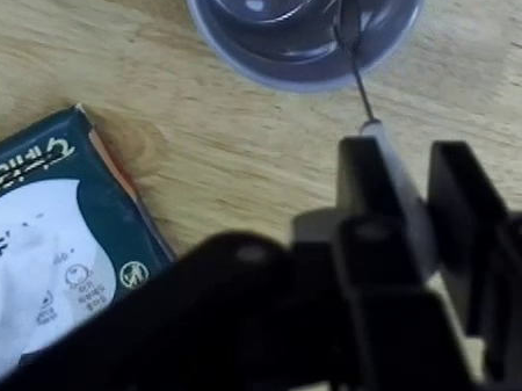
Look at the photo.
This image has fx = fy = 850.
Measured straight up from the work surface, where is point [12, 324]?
33 mm.

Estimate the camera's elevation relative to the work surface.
413 mm.

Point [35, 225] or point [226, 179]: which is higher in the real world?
Point [35, 225].

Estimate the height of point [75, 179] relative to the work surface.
28 mm.

